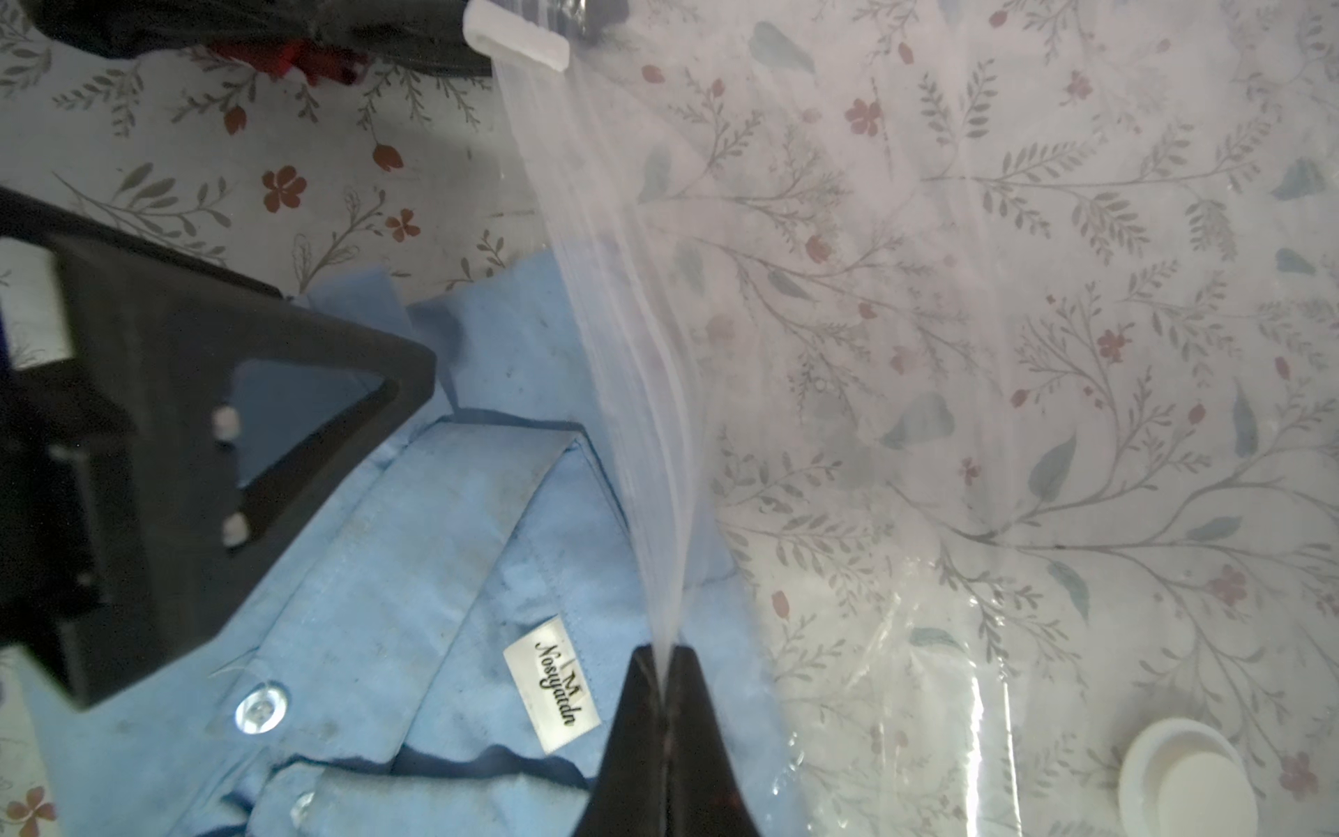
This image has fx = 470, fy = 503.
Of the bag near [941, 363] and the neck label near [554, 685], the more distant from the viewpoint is the bag.
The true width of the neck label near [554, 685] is 20 millimeters.
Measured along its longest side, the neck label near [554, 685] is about 36 millimeters.
